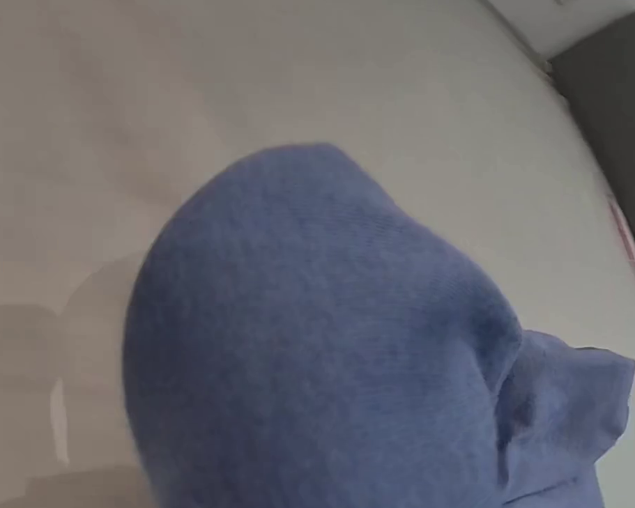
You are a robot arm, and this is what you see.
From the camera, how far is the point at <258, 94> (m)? It's 0.18 m away.
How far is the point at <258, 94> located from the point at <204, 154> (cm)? 5 cm
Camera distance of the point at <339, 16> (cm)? Roughly 28 cm from the viewpoint.
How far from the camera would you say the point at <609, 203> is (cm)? The depth is 84 cm.
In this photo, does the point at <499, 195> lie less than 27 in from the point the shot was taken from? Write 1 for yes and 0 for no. 1
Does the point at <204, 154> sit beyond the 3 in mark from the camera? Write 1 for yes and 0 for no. 1
